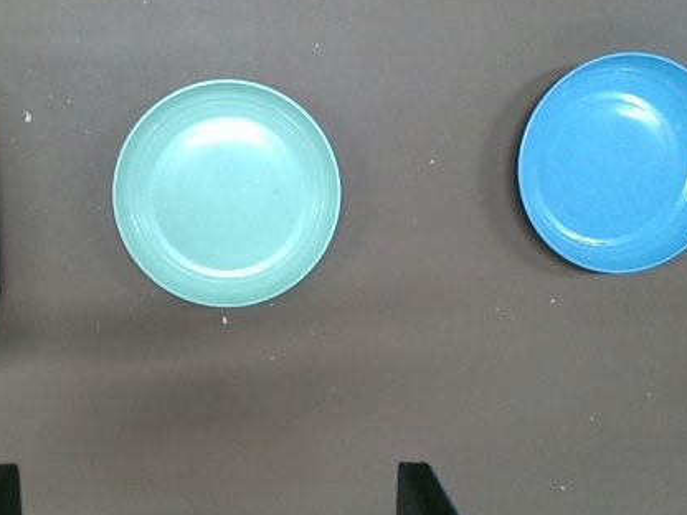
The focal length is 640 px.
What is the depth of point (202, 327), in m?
0.597
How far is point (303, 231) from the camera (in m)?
0.578
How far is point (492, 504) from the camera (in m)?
0.632
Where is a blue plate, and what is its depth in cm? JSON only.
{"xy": [626, 144], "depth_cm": 58.6}
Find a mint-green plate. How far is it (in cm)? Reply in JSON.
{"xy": [225, 174], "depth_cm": 57.4}
